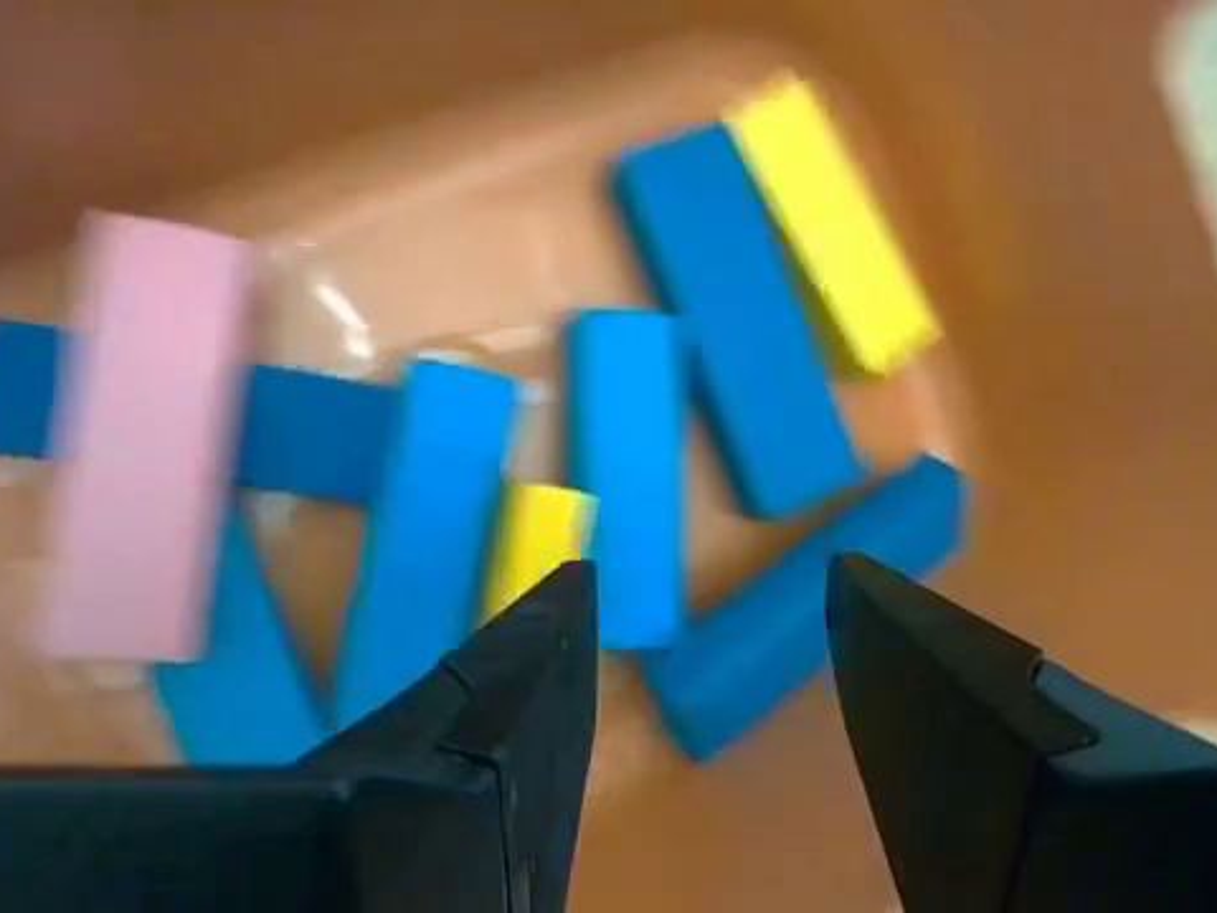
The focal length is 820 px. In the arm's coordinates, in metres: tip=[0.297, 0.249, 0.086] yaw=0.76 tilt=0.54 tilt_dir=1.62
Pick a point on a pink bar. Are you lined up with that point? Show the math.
Pink bar: at (143, 432)
Where the gripper would land: (539, 565)
Offset right in the picture ~ -0.076 m
Offset up in the picture ~ 0.026 m
Picture right, in the arm's axes = (cos(yaw), sin(yaw)) = (cos(0.76), sin(0.76)) = (0.725, 0.689)
Picture up, in the arm's axes = (-sin(yaw), cos(yaw)) = (-0.689, 0.725)
Move = offset right * picture right + offset up * picture up = -0.076 * (0.725, 0.689) + 0.026 * (-0.689, 0.725) = (-0.073, -0.034) m
New position = tip + move = (0.297, 0.249) + (-0.073, -0.034) = (0.224, 0.215) m
Distance to move = sqrt((-0.073)**2 + (-0.034)**2) = 0.081 m
Lined up (within 0.02 m)? 0.081 >= 0.02, so no
